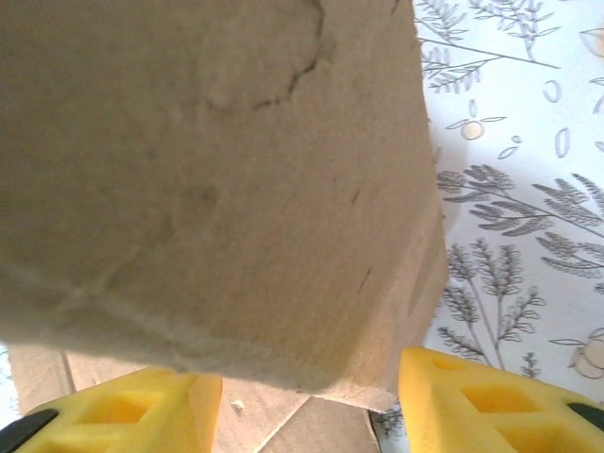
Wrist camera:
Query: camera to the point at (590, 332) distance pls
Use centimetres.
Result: 12.5
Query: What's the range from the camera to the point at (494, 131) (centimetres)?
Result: 16.0
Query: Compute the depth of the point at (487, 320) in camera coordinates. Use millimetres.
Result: 140
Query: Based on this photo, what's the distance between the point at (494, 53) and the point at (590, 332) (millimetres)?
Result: 127
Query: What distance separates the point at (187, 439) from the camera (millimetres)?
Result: 70
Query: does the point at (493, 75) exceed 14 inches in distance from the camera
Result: no
